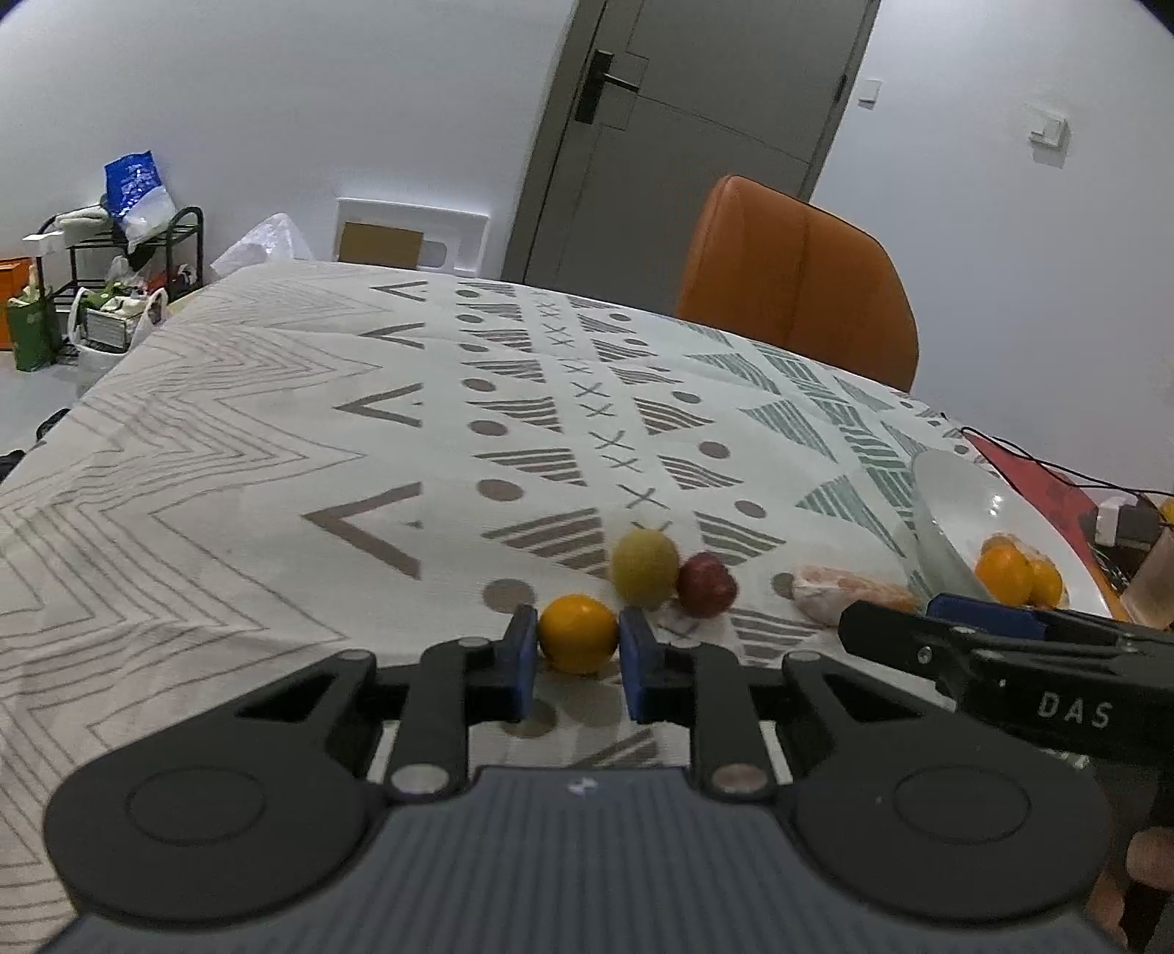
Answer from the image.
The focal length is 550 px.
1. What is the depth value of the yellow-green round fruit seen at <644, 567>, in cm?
approximately 19.1 centimeters
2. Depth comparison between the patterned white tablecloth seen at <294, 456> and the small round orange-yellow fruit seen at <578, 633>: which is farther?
the patterned white tablecloth
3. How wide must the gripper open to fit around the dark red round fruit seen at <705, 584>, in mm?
approximately 22 millimeters
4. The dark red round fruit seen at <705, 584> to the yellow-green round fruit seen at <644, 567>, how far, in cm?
approximately 2.4 centimeters
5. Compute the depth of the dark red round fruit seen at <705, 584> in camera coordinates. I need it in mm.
approximately 193 millimeters
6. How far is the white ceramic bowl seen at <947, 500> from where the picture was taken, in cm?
approximately 31.2 centimeters
